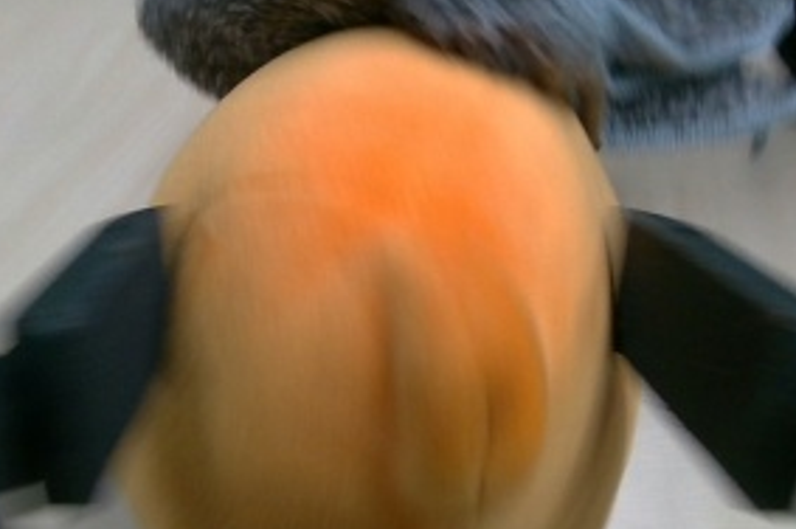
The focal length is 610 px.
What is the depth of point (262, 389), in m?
0.073
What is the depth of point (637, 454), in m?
0.179
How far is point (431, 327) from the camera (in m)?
0.069
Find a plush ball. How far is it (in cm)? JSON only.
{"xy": [392, 400], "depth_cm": 7.0}
